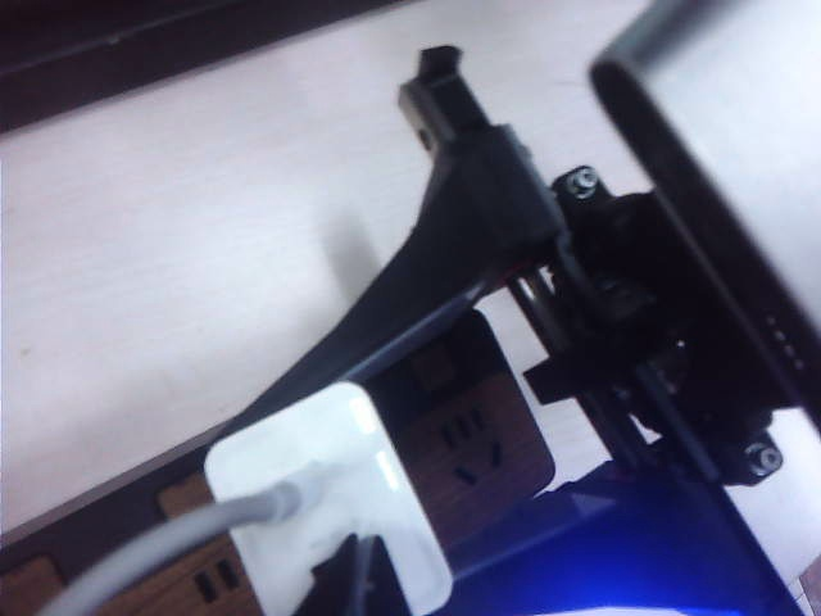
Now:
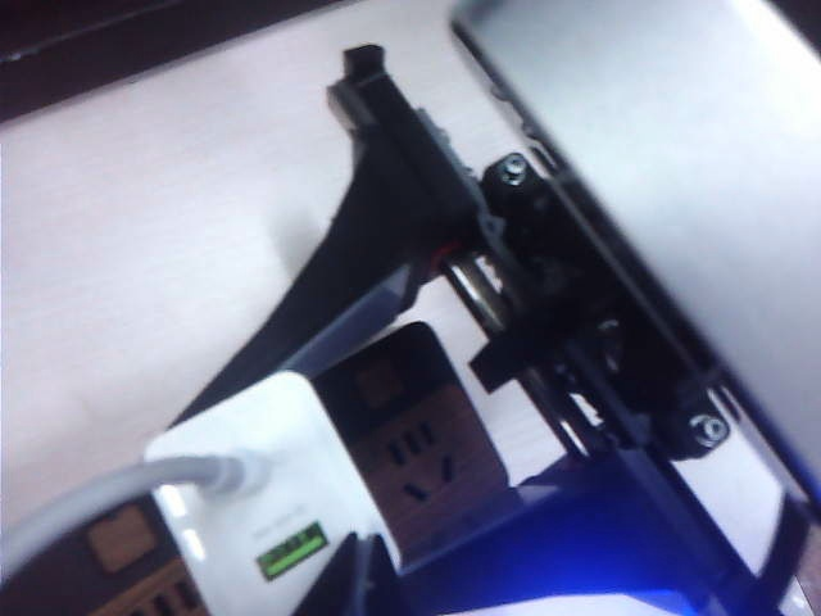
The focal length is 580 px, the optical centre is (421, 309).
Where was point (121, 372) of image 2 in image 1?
[173, 364]
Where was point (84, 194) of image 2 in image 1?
[141, 188]
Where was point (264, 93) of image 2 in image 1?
[317, 92]
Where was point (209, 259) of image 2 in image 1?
[260, 255]
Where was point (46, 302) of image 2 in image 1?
[103, 292]
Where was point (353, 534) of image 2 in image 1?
on the gripper
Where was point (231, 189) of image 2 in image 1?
[283, 186]
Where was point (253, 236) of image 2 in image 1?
[303, 233]
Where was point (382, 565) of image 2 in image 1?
on the gripper
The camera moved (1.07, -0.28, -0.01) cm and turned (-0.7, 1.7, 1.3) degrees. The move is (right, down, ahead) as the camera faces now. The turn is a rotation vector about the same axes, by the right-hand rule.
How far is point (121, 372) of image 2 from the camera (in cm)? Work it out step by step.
In image 1: (173, 364)
Lens distortion: small
Corrected for the turn = (173, 364) rotated by (0.7, -1.7, -1.3) degrees = (154, 363)
Shift in x = 154 - 121 = 33 px
Pixels from centre = 154 - 421 = -267 px
Depth = (focal length * move right - pixels from centre * move ahead) / shift = (580 * 1.07 - (-267) * (-0.01)) / 33 = (620.6 - 2.67) / 33 = 617.93 / 33 = 18.7 cm
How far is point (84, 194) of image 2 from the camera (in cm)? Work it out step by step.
In image 1: (141, 188)
Lens distortion: small
Corrected for the turn = (141, 188) rotated by (0.7, -1.7, -1.3) degrees = (116, 185)
Shift in x = 116 - 84 = 32 px
Pixels from centre = 116 - 421 = -305 px
Depth = (focal length * move right - pixels from centre * move ahead) / shift = (580 * 1.07 - (-305) * (-0.01)) / 32 = (620.6 - 3.05) / 32 = 617.55 / 32 = 19.3 cm
